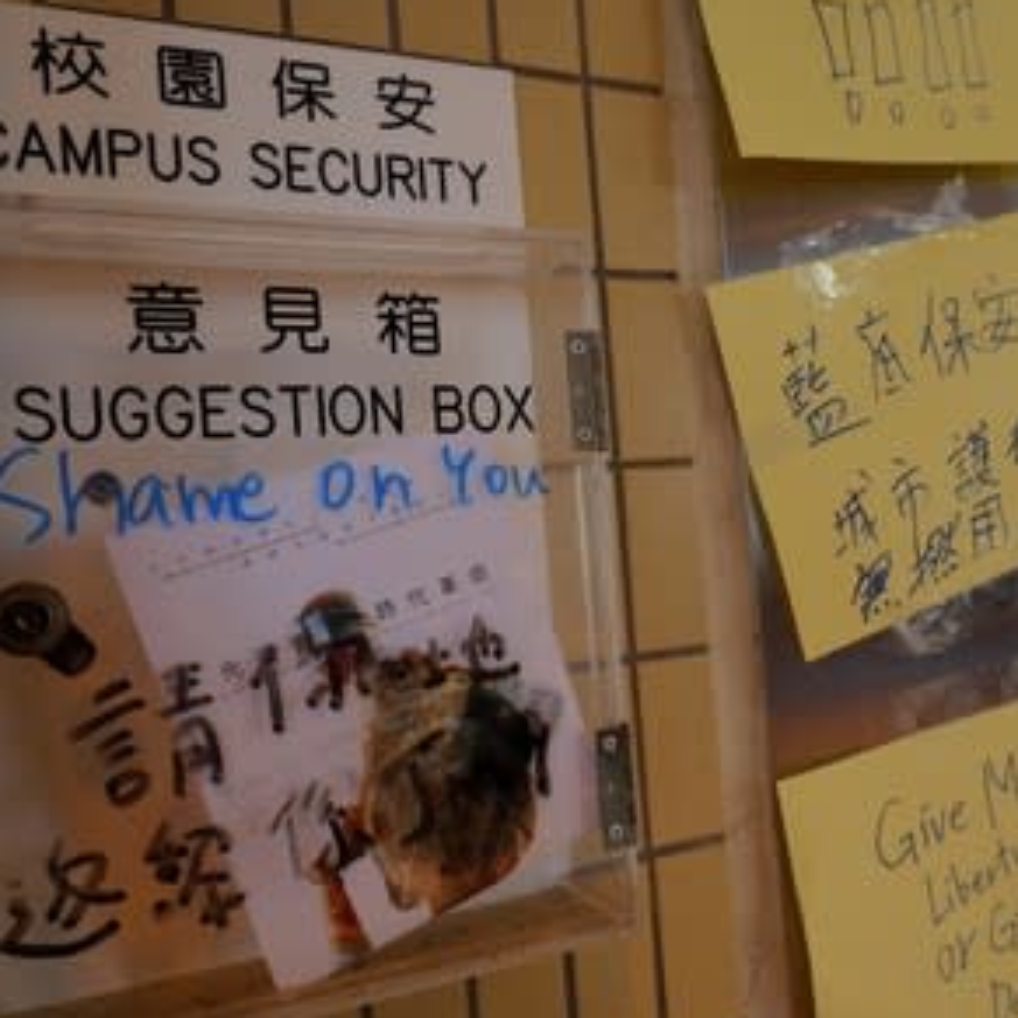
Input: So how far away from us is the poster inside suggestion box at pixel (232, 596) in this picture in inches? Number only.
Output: 22.1
